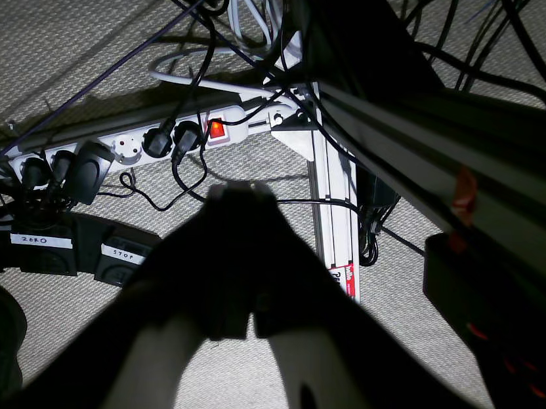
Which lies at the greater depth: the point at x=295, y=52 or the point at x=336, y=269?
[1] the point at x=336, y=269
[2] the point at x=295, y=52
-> 1
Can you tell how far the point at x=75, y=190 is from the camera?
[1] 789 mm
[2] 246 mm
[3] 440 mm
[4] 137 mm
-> 3
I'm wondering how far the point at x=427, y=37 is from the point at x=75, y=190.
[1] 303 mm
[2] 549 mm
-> 2
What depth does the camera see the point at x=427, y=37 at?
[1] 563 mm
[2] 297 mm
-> 1
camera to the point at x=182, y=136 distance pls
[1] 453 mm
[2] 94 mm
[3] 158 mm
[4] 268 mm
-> 1
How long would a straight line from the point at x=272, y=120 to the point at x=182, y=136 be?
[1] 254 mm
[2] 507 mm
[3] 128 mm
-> 3
